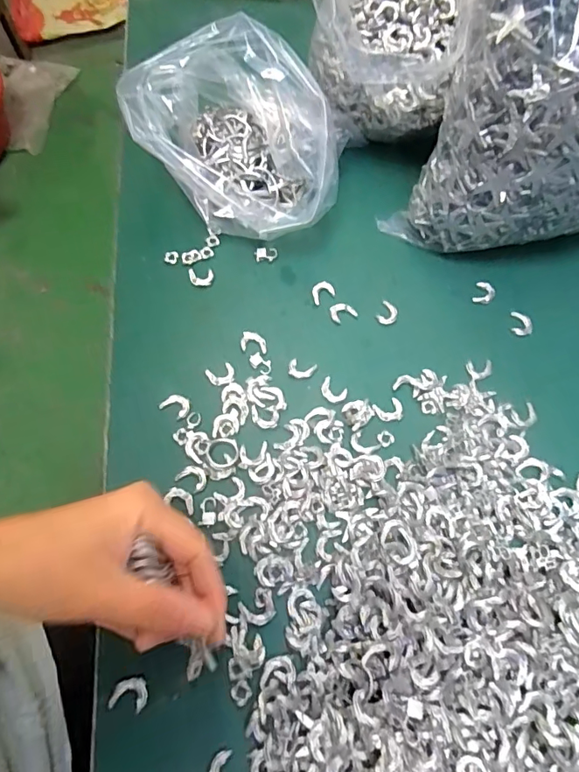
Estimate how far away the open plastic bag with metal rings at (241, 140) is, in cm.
37.5
